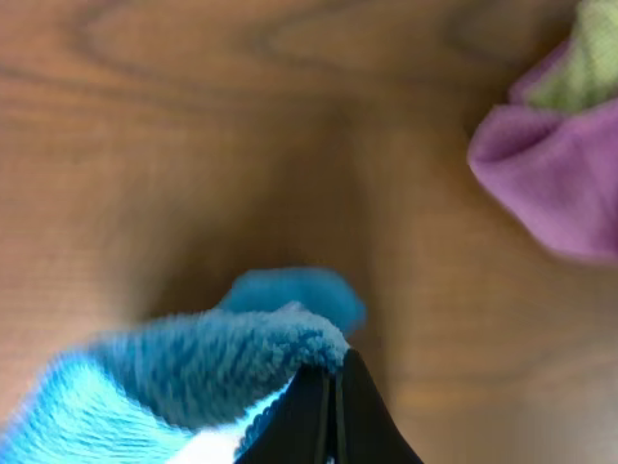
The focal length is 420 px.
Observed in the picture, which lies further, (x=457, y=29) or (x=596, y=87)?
(x=457, y=29)

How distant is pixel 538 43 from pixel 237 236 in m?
0.250

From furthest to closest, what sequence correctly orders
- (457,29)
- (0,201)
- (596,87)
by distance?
(457,29)
(0,201)
(596,87)

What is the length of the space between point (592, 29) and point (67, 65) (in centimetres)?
30.9

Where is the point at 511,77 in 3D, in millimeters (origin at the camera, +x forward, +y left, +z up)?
(284, -143, 108)

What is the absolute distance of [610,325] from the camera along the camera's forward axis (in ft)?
0.952

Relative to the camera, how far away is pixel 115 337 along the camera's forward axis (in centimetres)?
26.4

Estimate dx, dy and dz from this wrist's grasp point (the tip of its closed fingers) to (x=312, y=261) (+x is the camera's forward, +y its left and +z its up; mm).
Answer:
(179, 2, 16)

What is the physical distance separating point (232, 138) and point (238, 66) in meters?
0.047

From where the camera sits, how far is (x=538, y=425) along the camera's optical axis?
28.6 cm

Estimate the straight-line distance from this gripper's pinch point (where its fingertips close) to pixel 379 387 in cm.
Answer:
19.9

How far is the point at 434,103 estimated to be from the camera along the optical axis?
0.280 meters

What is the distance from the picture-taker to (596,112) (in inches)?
8.36

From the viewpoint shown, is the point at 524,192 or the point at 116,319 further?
the point at 116,319

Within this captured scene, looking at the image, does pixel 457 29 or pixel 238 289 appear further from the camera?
pixel 457 29

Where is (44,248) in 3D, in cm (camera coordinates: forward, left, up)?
(26.1, 16.1, -1.0)

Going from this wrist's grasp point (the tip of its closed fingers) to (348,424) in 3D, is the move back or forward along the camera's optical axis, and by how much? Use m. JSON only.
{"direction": "back", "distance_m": 0.033}

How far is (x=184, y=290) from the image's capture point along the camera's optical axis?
10.53 inches

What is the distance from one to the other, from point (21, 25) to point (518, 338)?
38.0 centimetres

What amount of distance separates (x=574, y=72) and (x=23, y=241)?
341mm

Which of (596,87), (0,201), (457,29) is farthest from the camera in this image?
(457,29)

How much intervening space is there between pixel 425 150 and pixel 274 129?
0.334 ft

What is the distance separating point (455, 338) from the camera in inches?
11.06

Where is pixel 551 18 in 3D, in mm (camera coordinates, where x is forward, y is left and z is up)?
(287, -174, 153)

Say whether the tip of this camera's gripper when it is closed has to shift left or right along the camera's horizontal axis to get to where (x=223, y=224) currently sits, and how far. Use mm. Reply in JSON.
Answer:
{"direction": "left", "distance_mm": 59}

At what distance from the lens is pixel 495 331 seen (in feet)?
0.929

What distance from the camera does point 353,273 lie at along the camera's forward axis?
0.904ft
